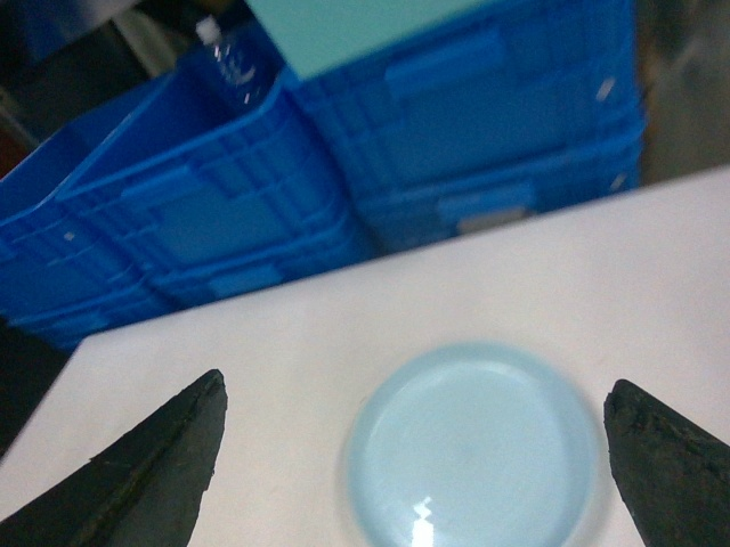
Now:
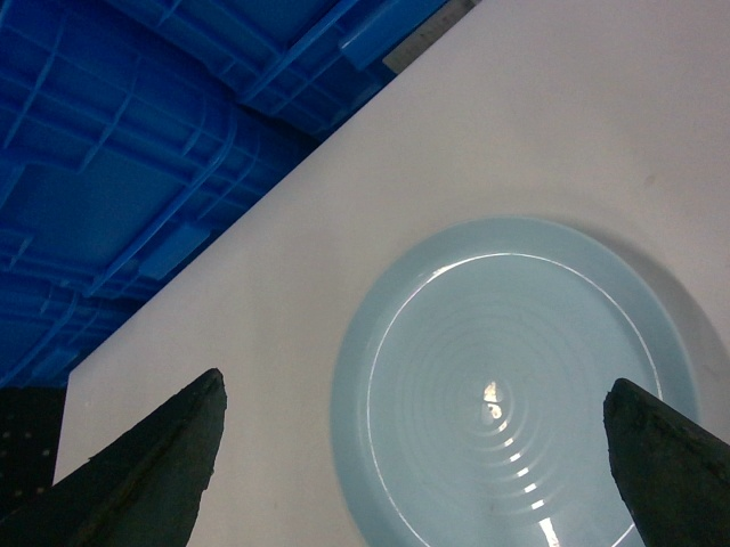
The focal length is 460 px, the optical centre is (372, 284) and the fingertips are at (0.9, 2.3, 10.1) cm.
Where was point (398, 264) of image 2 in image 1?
[430, 354]
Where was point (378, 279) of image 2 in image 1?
[411, 358]
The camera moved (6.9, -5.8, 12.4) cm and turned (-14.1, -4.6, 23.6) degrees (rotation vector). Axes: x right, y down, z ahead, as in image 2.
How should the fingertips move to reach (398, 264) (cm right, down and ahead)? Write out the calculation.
In image 1: (430, 354)
Lens distortion: small
With the camera's turn undone = (430, 354) rotated by (14.1, 4.6, -23.6) degrees = (467, 206)
Shift in x = 467 - 398 = 69 px
Pixels from centre = 467 - 372 = 95 px
Depth = (focal length × move right - pixels from centre × move ahead) / shift = (460 × 6.9 - 95 × 12.4) / 69 = (3174 - 1178) / 69 = 1996 / 69 = 28.9 cm
Right of the camera = (x - centre x) × depth / focal length = (398 - 372) × 28.9 / 460 = 1.6 cm
Down from the camera = (y - centre y) × depth / focal length = (264 - 284) × 28.9 / 460 = -1.3 cm
Offset = (right, down, depth) - fingertips = (1.6, -1.3, 28.9) - (0.9, 2.3, 10.1) = (0.7, -3.6, 18.8) cm
Between the fingers? no
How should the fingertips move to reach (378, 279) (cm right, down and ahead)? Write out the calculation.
In image 1: (411, 358)
Lens distortion: small
With the camera's turn undone = (411, 358) rotated by (14.1, 4.6, -23.6) degrees = (451, 218)
Shift in x = 451 - 378 = 73 px
Pixels from centre = 451 - 372 = 79 px
Depth = (focal length × move right - pixels from centre × move ahead) / shift = (460 × 6.9 - 79 × 12.4) / 73 = (3174 - 979.6) / 73 = 2194.4 / 73 = 30.1 cm
Right of the camera = (x - centre x) × depth / focal length = (378 - 372) × 30.1 / 460 = 0.4 cm
Down from the camera = (y - centre y) × depth / focal length = (279 - 284) × 30.1 / 460 = -0.3 cm
Offset = (right, down, depth) - fingertips = (0.4, -0.3, 30.1) - (0.9, 2.3, 10.1) = (-0.5, -2.6, 20.0) cm
Between the fingers? no
